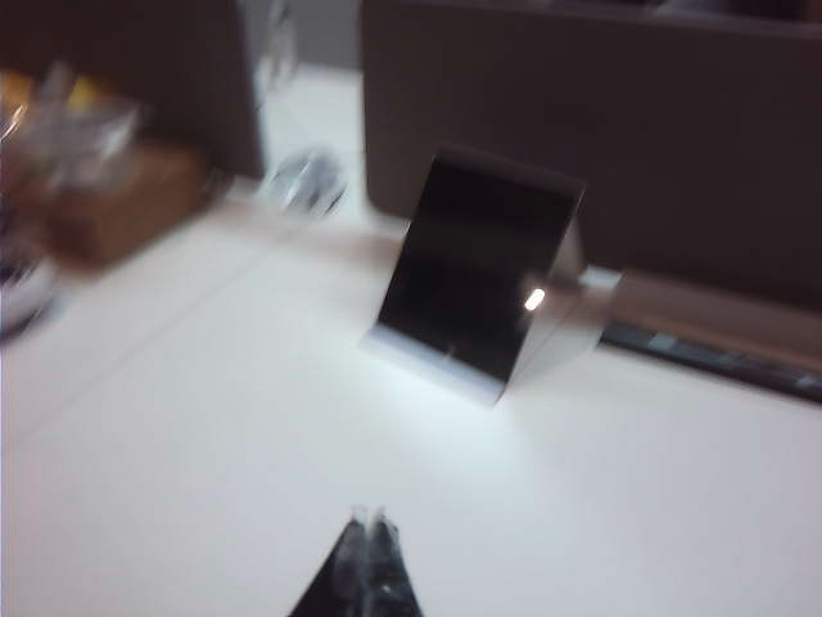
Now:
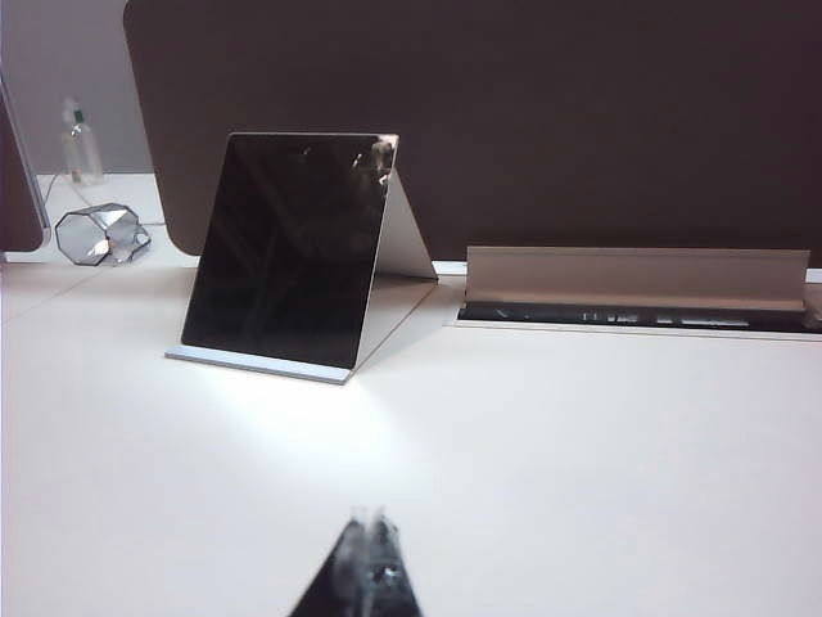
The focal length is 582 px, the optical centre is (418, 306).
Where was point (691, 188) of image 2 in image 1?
out of view
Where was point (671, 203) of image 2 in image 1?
out of view
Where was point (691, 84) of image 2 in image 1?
out of view
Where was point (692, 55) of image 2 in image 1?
out of view
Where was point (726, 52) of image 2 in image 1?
out of view
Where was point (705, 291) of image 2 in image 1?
out of view
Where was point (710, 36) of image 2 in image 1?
out of view
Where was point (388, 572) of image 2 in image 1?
on the gripper
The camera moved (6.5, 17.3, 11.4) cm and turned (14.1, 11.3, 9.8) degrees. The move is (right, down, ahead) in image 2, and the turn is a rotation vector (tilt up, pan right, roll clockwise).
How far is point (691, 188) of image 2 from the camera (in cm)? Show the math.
Match in image 1: out of view, so can't triangulate
Depth by eye ≈ 60.1 cm
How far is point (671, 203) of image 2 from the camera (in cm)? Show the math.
Match in image 1: out of view, so can't triangulate
Depth by eye ≈ 61.2 cm
